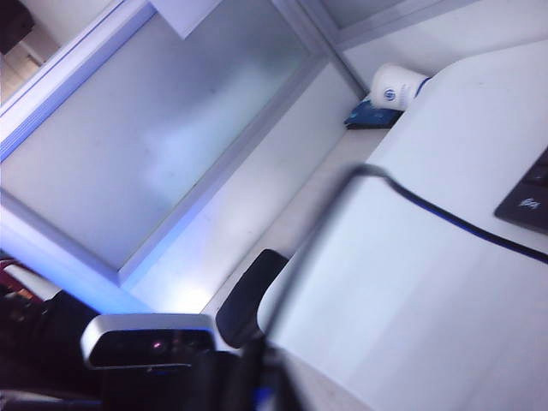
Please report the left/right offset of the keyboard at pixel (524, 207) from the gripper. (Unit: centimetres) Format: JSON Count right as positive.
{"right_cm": 19.8}

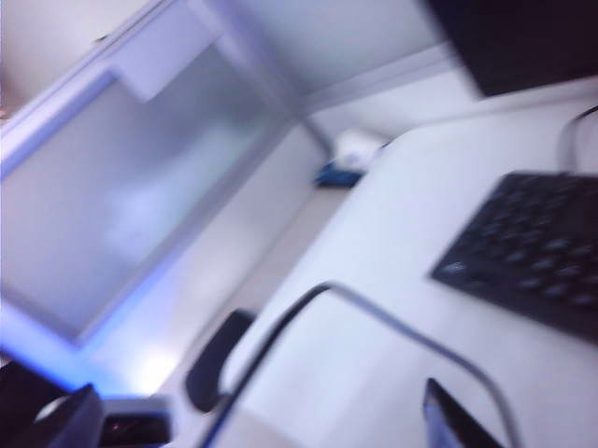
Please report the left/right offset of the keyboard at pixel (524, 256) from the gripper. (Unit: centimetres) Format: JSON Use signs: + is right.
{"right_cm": 17.8}

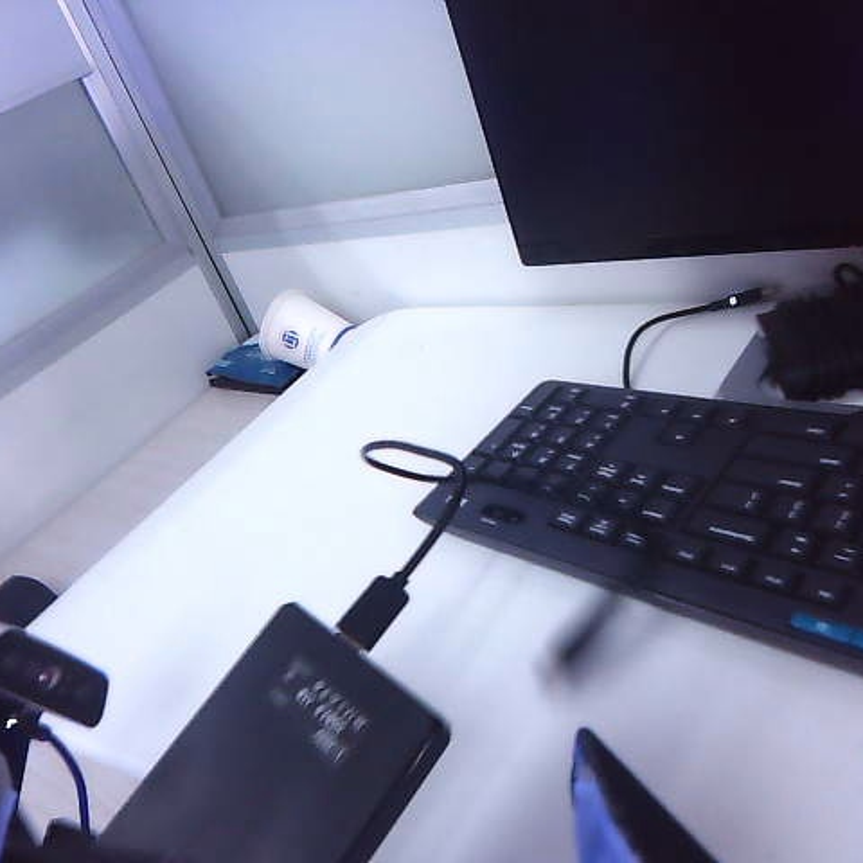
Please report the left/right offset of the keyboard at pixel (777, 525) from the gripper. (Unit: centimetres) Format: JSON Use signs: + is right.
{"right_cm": 18.4}

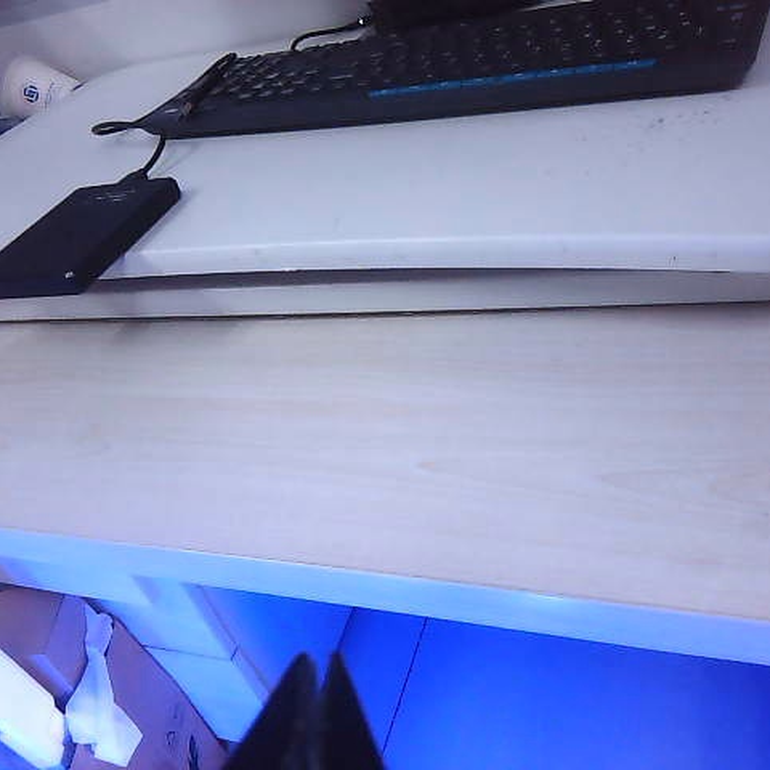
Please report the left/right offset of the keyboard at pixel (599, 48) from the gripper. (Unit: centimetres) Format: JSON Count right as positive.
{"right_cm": 12.4}

